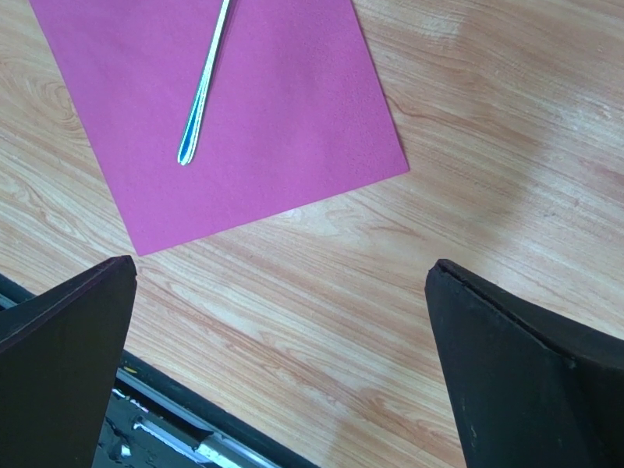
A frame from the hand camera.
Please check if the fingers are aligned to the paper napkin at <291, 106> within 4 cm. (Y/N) N
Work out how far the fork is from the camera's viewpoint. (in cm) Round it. about 30 cm
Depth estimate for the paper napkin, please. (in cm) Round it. about 29 cm
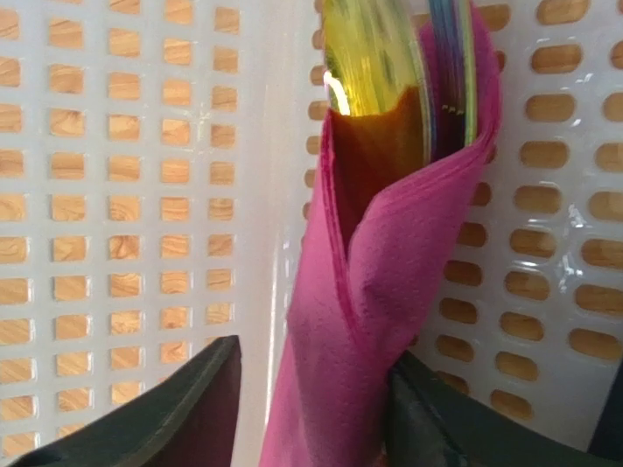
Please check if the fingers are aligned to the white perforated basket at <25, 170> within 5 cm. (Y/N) N
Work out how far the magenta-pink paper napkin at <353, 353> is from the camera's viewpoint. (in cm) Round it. about 12 cm
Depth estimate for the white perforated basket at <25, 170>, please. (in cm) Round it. about 14 cm
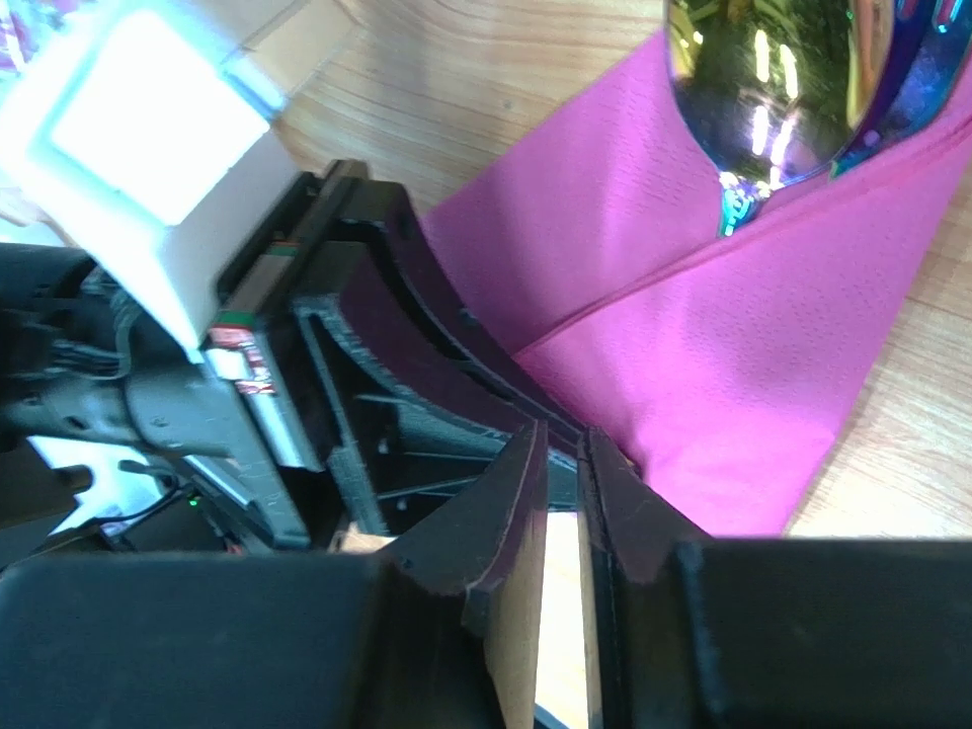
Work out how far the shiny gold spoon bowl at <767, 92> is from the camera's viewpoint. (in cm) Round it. about 12 cm
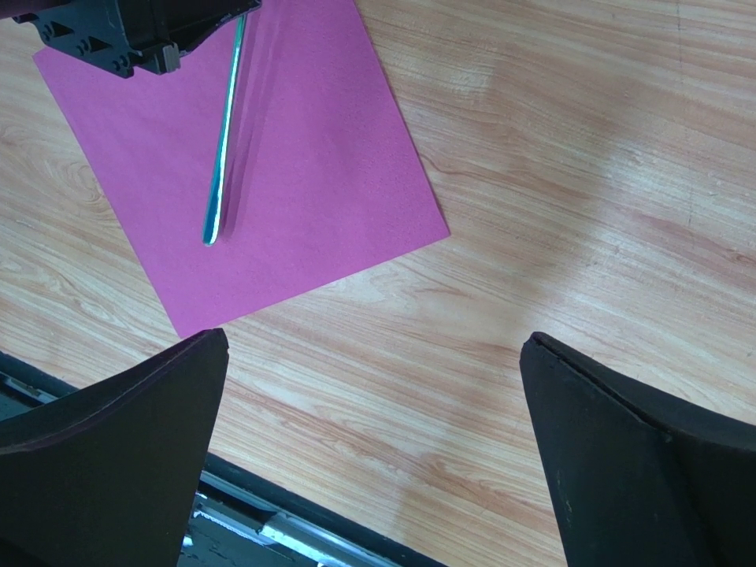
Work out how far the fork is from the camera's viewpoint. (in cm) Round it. about 30 cm
